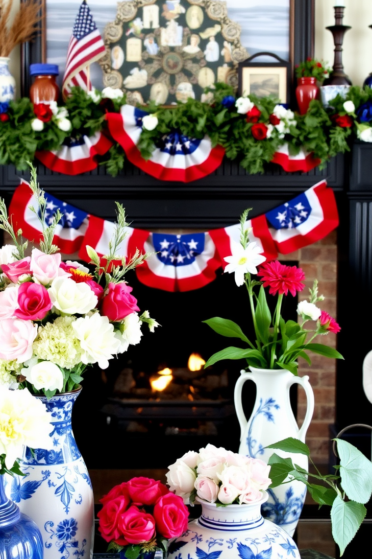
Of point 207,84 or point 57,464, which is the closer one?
point 57,464

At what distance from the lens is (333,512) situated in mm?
1064

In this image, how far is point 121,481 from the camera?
311cm

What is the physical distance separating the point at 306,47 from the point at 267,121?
1.64 feet

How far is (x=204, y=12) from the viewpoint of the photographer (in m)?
3.18

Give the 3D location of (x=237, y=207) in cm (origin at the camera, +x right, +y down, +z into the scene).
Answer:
(22, -32, 315)

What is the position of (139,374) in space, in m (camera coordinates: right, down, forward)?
(-0.22, 0.45, 3.42)

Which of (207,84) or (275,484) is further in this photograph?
(207,84)

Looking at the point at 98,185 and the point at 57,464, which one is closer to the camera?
the point at 57,464

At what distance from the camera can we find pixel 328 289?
336 centimetres

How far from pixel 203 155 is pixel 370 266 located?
34.4 inches

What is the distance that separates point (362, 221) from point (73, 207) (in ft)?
4.11

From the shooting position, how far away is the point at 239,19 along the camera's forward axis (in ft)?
10.5

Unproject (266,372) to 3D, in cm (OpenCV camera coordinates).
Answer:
(15, 18, 137)

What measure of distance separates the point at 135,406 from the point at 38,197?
7.97ft

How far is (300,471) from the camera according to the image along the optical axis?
3.93 ft

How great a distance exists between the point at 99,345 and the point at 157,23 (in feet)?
8.08

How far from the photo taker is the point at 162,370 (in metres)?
3.42

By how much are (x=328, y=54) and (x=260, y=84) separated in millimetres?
380

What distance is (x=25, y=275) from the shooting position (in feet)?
3.53

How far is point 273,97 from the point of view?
10.2ft
